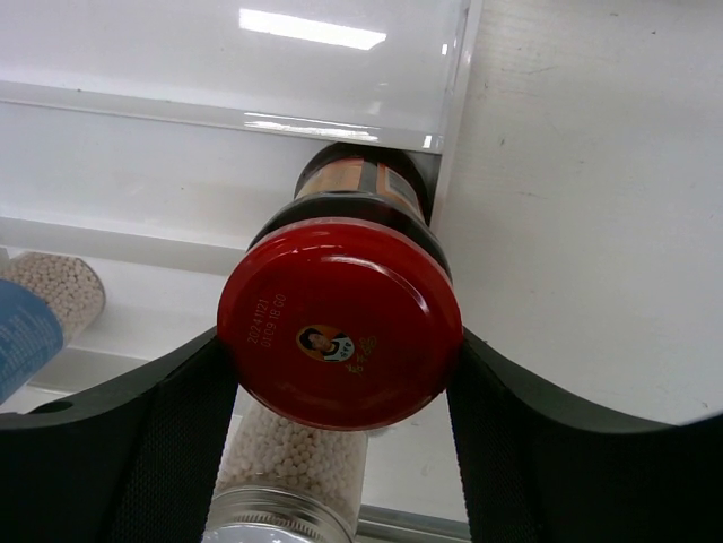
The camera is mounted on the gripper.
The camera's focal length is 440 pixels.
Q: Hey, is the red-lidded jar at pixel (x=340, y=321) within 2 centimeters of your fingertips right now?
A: no
